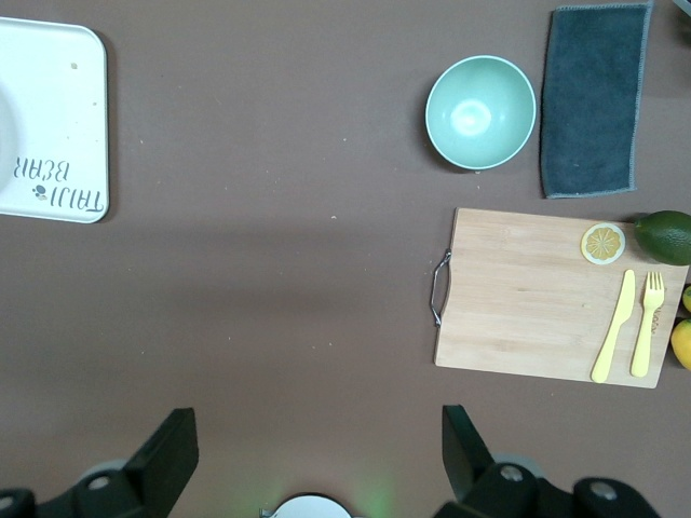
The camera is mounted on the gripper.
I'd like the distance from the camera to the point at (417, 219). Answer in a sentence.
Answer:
The camera is separated from the point at (417, 219) by 59 centimeters.
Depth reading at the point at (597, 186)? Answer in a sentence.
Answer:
The z-distance from the camera to the point at (597, 186) is 57 centimeters.
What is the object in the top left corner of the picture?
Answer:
A white tray with lettering
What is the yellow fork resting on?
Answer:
The wooden cutting board
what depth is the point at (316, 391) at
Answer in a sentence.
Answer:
The distance from the camera to the point at (316, 391) is 66 centimeters.
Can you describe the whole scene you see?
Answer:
A brownish-grey tabletop holds a wooden cutting board on the right with a lemon slice and a yellow knife and fork, and a green avocado and yellow fruit at its right edge. Above it are a pale green bowl and a dark blue-grey cloth, and a white tray with lettering sits at the upper left. Black gripper parts are visible along the bottom.
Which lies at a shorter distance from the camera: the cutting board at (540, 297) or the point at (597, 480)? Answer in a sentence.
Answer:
For the cutting board at (540, 297) versus the point at (597, 480), closer to the camera is the point at (597, 480).
